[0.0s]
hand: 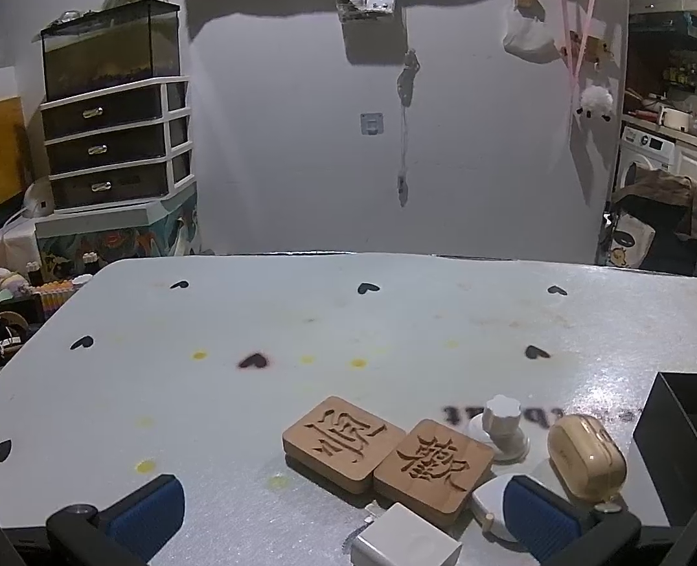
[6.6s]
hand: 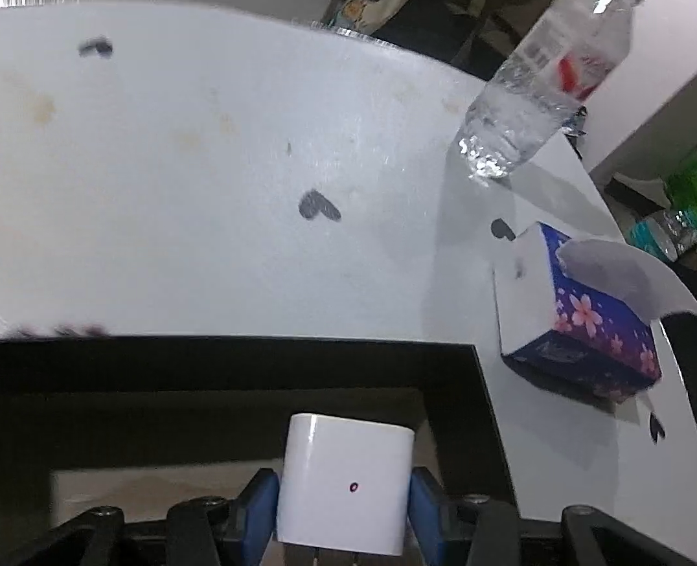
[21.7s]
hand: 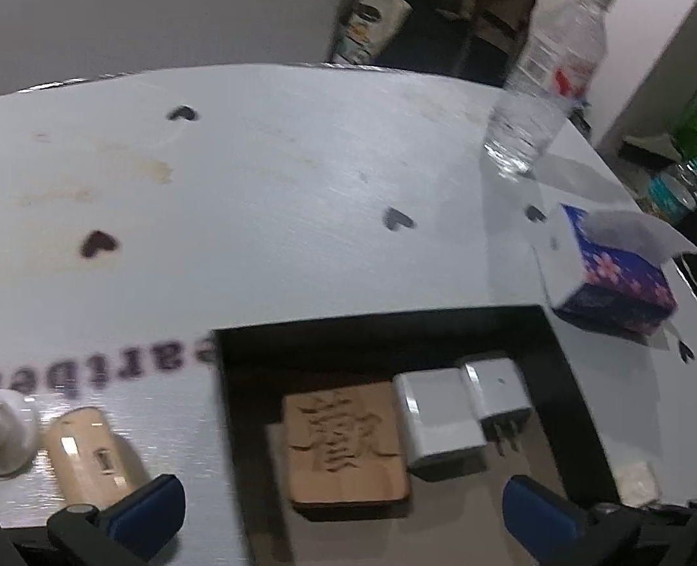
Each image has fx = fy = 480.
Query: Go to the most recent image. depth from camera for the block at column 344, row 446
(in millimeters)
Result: Around 249 millimetres.
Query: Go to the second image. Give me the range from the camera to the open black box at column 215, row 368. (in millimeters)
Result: About 166 millimetres.
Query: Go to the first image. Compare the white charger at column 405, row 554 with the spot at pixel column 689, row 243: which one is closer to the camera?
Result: The white charger at column 405, row 554 is nearer.
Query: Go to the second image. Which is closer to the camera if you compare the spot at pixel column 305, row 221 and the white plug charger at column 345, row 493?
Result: I'd say the white plug charger at column 345, row 493.
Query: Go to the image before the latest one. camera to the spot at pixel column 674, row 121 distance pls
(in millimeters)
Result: Close to 1318 millimetres.
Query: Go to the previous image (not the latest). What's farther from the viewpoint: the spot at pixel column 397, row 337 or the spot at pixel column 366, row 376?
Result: I think the spot at pixel column 397, row 337.
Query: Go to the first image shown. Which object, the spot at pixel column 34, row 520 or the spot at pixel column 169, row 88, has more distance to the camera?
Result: Farther: the spot at pixel column 169, row 88
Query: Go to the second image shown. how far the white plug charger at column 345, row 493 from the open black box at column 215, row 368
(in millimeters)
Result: That's roughly 67 millimetres.
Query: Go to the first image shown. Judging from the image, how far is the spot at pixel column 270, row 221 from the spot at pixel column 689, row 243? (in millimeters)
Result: Estimated: 1195 millimetres.
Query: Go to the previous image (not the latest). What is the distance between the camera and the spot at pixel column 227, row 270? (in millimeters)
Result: Depth: 250 millimetres.
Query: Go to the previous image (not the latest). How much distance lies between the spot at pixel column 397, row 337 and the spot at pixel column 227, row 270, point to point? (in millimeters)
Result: Estimated: 101 millimetres.
